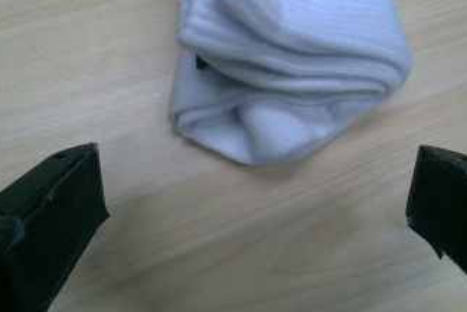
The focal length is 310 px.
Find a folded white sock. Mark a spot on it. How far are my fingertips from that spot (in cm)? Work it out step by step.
Where the fingertips would meet: pixel (253, 159), depth ~ 11.4 cm
Folded white sock: pixel (288, 59), depth ~ 8.8 cm
Ahead = object depth - fingertip depth = 8.8 - 11.4 = -2.6 cm
Right of the fingertips ~ 0.8 cm
Down from the fingertips ~ -3.0 cm
Straight-line distance = sqrt(ahead**2 + right**2 + down**2) = sqrt((-2.6)**2 + 0.8**2 + (-3.0)**2) = 4.0 cm
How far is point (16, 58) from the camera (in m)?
0.12
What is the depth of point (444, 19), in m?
0.13
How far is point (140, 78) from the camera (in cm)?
12.1
